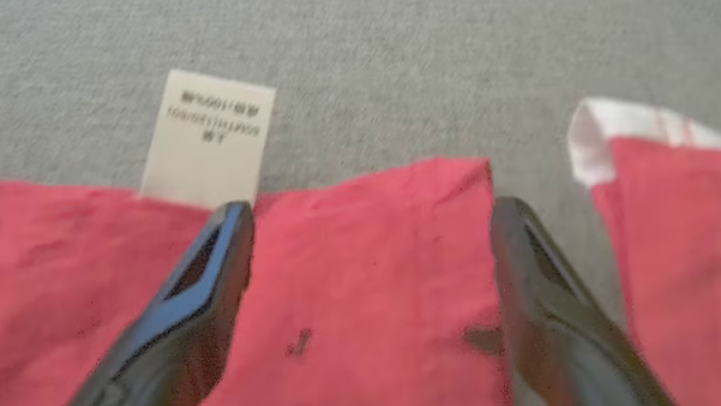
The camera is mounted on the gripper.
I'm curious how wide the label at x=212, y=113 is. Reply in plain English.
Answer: 2.5 centimetres or so.
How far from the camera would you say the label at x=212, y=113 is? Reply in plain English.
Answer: It's 14.2 centimetres away.
